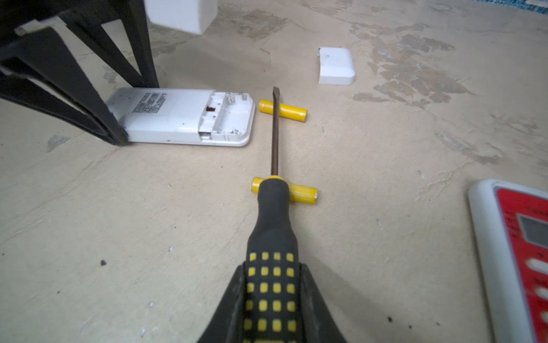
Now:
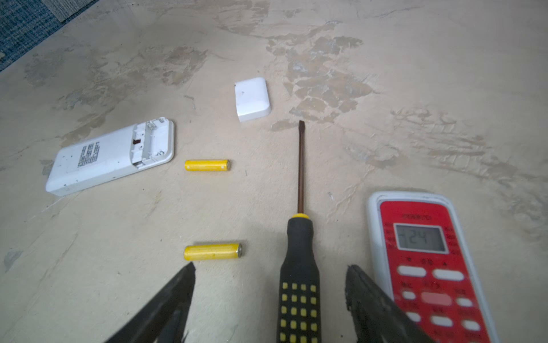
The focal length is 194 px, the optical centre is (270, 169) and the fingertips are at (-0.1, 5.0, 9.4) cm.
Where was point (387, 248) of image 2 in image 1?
[510, 237]
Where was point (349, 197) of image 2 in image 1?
[444, 181]
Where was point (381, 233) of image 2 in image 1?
[501, 220]
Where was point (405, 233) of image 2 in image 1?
[532, 226]
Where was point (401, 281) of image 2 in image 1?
[533, 276]
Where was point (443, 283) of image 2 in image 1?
out of view
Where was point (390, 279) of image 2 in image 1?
[517, 272]
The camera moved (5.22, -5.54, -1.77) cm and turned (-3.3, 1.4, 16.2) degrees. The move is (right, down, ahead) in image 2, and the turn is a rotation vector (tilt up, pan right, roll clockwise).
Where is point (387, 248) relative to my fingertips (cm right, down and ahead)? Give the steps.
In image 1: (510, 237)
Lens distortion: small
Corrected for the turn = (510, 237) rotated by (3.3, -1.4, -16.2) degrees = (504, 157)
Shift in x = 504 - 387 = 117 px
Pixels from centre = 504 - 270 = 234 px
Depth = (focal length * move right - pixels from centre * move ahead) / shift = (194 * 5.22 - 234 * (-1.77)) / 117 = (1012.68 - (-414.18)) / 117 = 1426.86 / 117 = 12.2 cm
Right of the camera ≈ 7.4 cm
Down from the camera ≈ 4.6 cm
Offset = (right, down, depth) - fingertips = (7.4, 4.6, 12.2) - (-0.1, 5.0, 9.4) = (7.5, -0.4, 2.8) cm
If I closed now, would that point be between the fingertips? no
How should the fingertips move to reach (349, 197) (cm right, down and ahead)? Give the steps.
In image 1: (444, 181)
Lens distortion: small
Corrected for the turn = (444, 181) rotated by (3.3, -1.4, -16.2) degrees = (432, 122)
Shift in x = 432 - 349 = 83 px
Pixels from centre = 432 - 270 = 162 px
Depth = (focal length * move right - pixels from centre * move ahead) / shift = (194 * 5.22 - 162 * (-1.77)) / 83 = (1012.68 - (-286.74)) / 83 = 1299.42 / 83 = 15.7 cm
Right of the camera ≈ 6.4 cm
Down from the camera ≈ 2.1 cm
Offset = (right, down, depth) - fingertips = (6.4, 2.1, 15.7) - (-0.1, 5.0, 9.4) = (6.5, -2.9, 6.3) cm
If I closed now, would that point be between the fingertips? no
